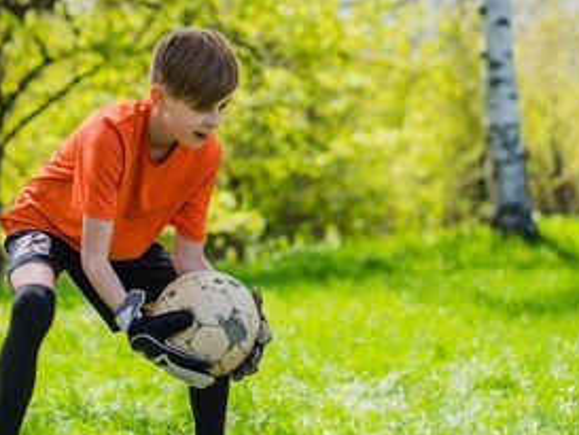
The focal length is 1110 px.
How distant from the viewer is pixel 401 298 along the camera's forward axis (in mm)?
8716

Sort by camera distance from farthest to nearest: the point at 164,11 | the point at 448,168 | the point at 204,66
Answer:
1. the point at 448,168
2. the point at 164,11
3. the point at 204,66

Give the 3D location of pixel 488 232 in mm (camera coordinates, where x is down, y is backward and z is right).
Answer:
(146, -11305, 2016)

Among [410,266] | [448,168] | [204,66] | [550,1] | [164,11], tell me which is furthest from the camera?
[448,168]

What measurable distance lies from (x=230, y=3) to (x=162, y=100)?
424 inches

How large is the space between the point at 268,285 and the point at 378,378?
3.89m

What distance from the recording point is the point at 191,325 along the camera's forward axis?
3857mm

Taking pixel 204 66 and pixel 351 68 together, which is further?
pixel 351 68

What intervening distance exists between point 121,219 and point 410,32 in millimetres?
18772

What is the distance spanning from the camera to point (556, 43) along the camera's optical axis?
2103 cm

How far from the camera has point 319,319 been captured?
7.81 m

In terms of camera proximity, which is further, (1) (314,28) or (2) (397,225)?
(2) (397,225)

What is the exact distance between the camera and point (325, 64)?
15.8 metres

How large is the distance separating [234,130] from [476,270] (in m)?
6.12

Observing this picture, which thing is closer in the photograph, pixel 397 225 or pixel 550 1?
pixel 550 1

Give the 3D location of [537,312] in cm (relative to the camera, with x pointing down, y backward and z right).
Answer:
(66, -779, 172)

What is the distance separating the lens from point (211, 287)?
13.1 feet

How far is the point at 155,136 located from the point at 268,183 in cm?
1796

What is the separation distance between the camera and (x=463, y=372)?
238 inches

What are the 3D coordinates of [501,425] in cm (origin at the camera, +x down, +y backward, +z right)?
(94, -510, 96)

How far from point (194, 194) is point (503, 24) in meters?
7.49

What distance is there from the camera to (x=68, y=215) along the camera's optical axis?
4.15m

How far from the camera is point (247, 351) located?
3980 mm
